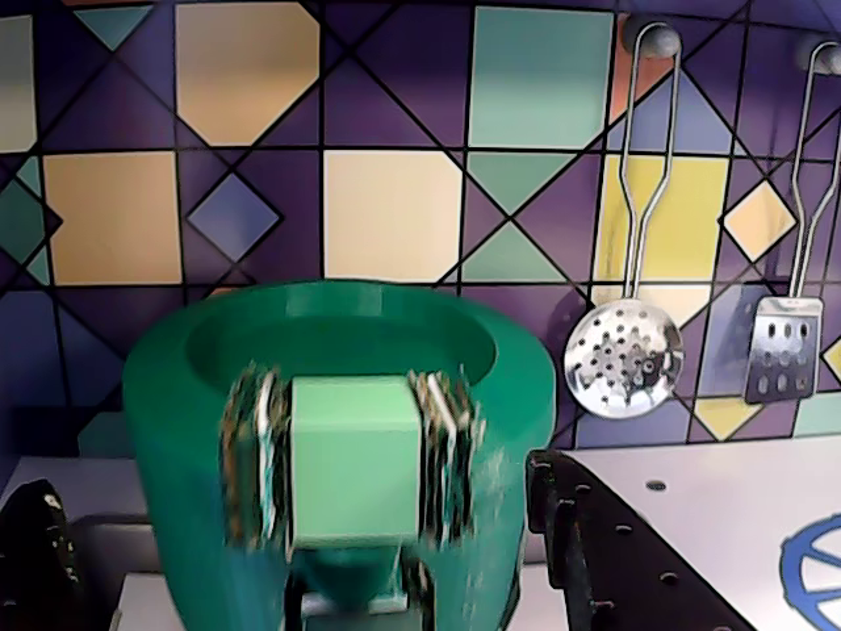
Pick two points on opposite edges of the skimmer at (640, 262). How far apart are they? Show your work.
Physical span ~ 15.4 cm
Edge pixels: (612, 419), (681, 45)
Span in the image = sqrt((681 - 612)**2 + (419 - 45)**2) = 380 px
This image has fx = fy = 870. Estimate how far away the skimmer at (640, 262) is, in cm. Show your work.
Distance = focal length * physical span / span in the image = 870 * 15.4 / 380 = 35.3 cm
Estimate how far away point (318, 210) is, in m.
0.33
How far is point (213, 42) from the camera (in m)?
0.30
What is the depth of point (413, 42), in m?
0.31
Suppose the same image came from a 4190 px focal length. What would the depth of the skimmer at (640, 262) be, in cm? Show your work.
Distance = focal length * physical span / span in the image = 4190 * 15.4 / 380 = 169.8 cm
